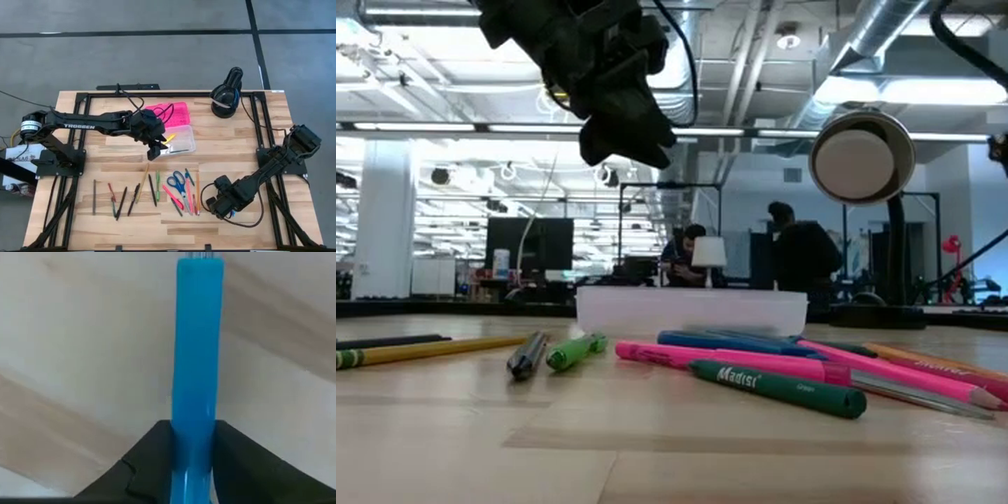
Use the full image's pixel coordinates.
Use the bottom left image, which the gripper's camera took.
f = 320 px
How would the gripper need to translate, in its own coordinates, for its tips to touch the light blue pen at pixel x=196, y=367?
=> right: 0.0 cm, up: 2.6 cm and back: 0.8 cm
